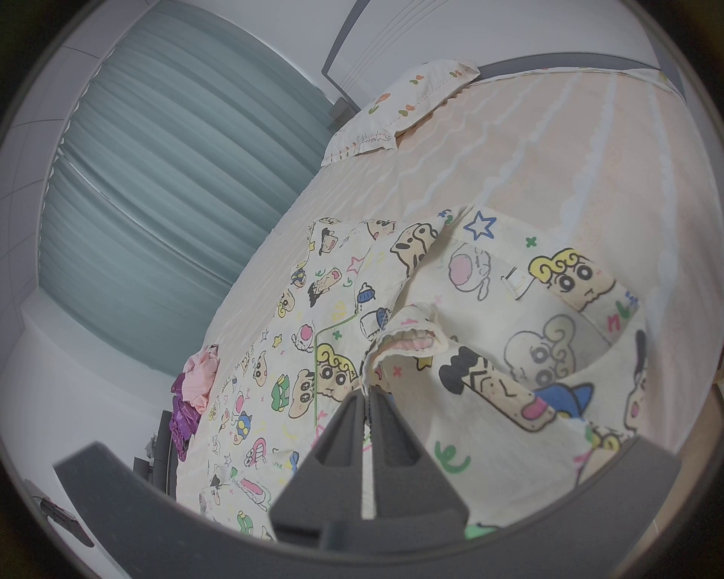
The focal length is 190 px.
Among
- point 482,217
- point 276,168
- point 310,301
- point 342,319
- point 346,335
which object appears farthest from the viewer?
point 276,168

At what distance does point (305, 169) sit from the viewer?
4.321 ft

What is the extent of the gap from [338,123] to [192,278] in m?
1.691

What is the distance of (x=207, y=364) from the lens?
50.6cm

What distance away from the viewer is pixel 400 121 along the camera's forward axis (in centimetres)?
34.7

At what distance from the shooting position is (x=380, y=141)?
0.394m

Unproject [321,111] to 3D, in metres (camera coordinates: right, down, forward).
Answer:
(-0.304, -1.343, 1.129)

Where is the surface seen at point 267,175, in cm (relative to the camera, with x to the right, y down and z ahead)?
(-69.8, -84.8, 123.0)

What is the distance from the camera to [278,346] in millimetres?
266

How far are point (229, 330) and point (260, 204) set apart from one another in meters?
1.094

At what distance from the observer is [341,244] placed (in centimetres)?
23.9

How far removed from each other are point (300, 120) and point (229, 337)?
1.508 m

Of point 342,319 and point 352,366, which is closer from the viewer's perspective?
point 352,366

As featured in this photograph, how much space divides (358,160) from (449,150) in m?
0.380

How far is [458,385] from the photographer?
0.092m

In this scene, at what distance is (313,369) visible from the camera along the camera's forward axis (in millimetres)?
199

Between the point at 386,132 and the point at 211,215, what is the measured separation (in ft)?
4.863

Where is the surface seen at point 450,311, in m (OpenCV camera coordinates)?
(0.059, 0.014, 0.121)

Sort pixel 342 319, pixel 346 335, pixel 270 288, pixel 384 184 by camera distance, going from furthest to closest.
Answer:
pixel 270 288 > pixel 384 184 > pixel 342 319 > pixel 346 335

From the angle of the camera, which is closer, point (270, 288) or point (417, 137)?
point (417, 137)

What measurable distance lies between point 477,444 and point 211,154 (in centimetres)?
179.0

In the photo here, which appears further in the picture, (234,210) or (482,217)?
(234,210)

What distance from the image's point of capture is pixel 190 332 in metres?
1.517
